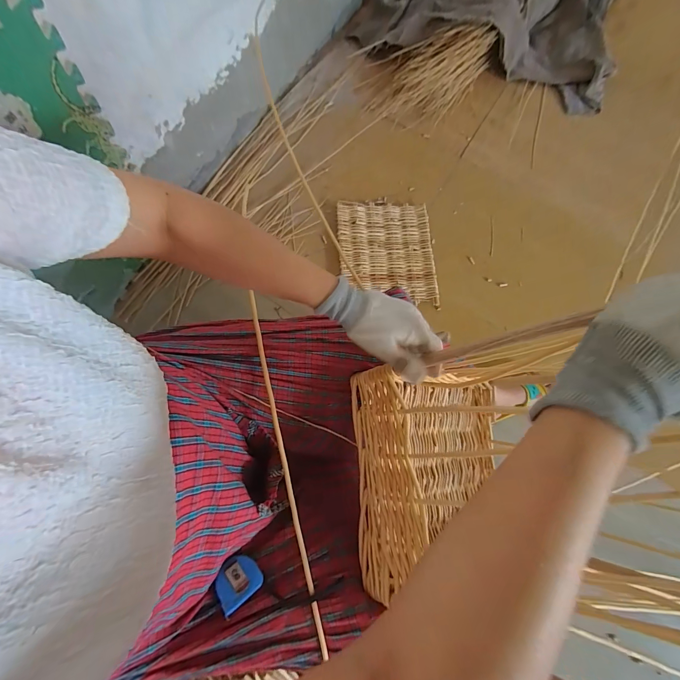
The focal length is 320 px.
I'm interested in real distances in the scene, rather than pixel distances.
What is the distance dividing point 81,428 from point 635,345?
0.345 meters

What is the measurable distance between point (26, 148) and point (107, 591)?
283 millimetres

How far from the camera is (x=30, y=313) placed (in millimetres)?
190

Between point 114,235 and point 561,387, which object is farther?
point 114,235

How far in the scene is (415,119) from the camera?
1.034 metres

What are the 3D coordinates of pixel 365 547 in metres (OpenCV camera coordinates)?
(0.034, 0.280, 0.435)

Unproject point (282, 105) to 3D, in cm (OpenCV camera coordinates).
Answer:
(-18.6, -76.2, 104.9)

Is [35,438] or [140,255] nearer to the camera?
[35,438]

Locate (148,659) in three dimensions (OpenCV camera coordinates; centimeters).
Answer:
(-20.9, 35.0, 35.4)

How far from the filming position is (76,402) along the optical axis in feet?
0.666

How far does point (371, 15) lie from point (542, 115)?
0.684 metres

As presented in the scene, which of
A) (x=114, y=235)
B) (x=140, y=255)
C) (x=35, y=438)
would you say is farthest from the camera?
(x=140, y=255)

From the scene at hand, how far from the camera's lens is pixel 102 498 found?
21.0 centimetres

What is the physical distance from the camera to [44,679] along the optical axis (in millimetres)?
151

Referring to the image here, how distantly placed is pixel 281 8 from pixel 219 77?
0.908ft

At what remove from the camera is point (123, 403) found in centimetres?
22.4

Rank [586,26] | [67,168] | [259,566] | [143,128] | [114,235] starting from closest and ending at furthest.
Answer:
[67,168] → [114,235] → [259,566] → [143,128] → [586,26]

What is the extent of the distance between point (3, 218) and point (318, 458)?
1.763ft

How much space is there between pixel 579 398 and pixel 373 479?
31.9 centimetres

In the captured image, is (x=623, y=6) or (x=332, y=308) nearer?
(x=332, y=308)

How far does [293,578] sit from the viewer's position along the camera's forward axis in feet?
1.375

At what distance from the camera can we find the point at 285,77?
3.348ft

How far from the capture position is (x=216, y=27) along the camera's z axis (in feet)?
2.365
